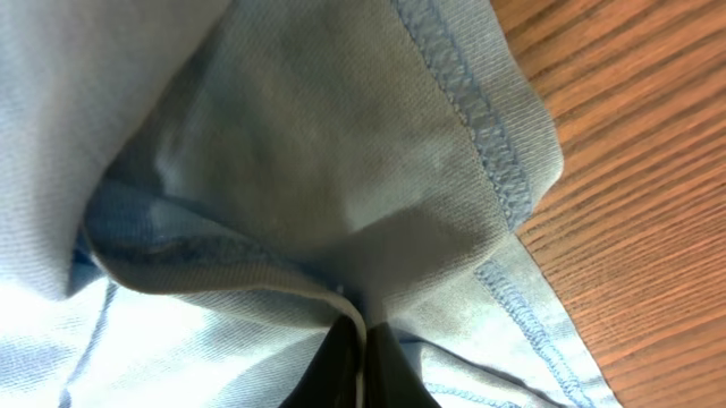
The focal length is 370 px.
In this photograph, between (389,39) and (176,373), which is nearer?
(389,39)

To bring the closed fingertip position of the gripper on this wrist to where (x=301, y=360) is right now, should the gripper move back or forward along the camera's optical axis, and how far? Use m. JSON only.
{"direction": "forward", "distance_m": 0.021}

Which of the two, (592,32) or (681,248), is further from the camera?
(681,248)

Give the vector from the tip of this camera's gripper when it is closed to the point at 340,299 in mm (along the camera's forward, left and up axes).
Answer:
(5, 5, 8)

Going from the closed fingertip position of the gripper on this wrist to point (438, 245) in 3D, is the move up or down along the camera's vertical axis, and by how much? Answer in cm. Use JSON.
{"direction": "up", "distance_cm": 2.4}

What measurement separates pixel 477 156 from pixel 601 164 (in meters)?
0.032

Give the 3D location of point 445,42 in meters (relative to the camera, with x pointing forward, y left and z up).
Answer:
(0.071, -0.016, 0.031)

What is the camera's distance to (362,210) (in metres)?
0.089

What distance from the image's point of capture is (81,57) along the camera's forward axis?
6.4 centimetres

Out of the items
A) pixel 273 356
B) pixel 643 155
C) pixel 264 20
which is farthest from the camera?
pixel 273 356

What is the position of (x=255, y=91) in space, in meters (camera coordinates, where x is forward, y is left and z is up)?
(0.073, 0.021, 0.022)

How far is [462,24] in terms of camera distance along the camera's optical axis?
2.72 inches

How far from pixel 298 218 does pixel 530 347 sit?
9.3 centimetres

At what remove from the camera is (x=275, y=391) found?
0.409 feet

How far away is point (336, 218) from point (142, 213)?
0.146 ft

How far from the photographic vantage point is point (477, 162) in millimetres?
83

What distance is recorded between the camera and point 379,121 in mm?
78

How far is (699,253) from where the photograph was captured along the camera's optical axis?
0.349 feet

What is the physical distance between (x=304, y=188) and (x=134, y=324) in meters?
0.064

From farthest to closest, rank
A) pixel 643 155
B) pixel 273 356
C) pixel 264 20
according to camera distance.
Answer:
1. pixel 273 356
2. pixel 643 155
3. pixel 264 20

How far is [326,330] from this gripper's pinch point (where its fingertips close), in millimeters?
16

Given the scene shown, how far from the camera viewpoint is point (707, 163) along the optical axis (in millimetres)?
89

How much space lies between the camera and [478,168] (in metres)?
0.084

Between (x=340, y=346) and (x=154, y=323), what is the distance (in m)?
0.059

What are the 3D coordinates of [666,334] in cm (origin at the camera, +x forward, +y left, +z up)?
(12.8, -10.7, -4.6)
